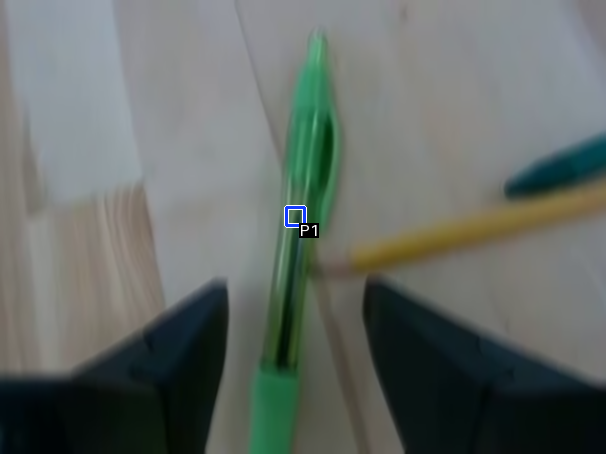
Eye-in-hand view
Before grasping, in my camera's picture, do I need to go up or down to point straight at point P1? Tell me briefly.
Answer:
Move the hand up.
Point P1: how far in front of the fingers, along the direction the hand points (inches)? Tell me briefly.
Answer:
Around 0.4 in forward.
